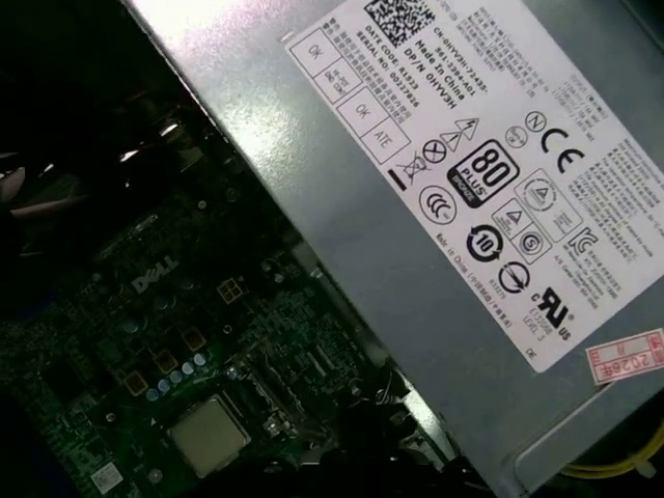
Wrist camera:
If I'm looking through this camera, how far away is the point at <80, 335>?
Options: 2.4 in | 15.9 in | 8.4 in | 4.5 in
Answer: 8.4 in
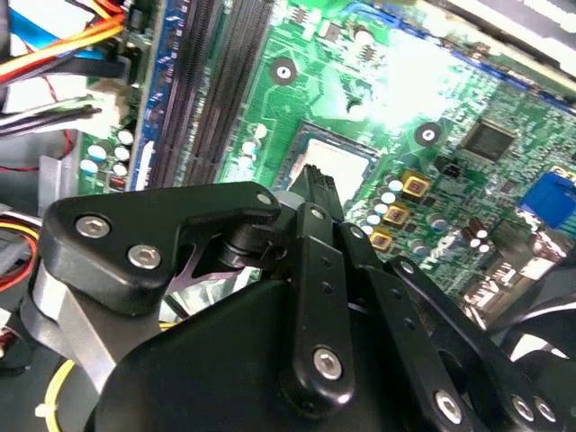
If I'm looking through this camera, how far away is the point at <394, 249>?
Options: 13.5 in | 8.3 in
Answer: 8.3 in
